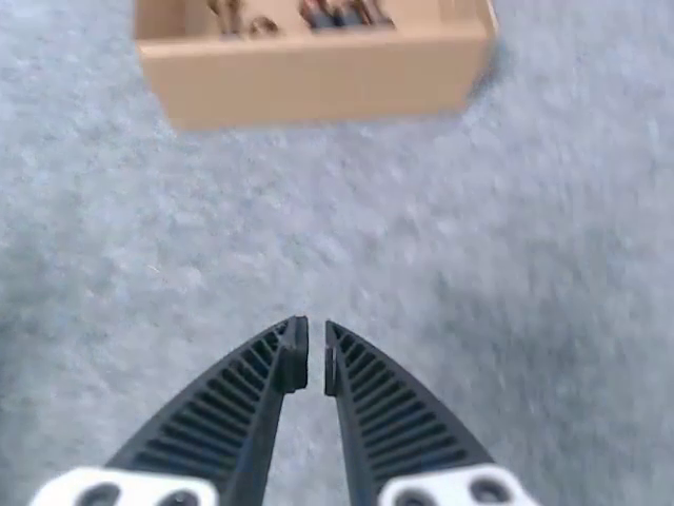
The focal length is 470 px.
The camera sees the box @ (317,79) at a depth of 0.274 m.
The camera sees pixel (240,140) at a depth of 0.306 m.
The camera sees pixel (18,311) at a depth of 0.261 m.
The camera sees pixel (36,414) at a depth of 0.241 m.
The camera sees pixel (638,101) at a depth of 0.316 m.
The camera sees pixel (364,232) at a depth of 0.280 m.
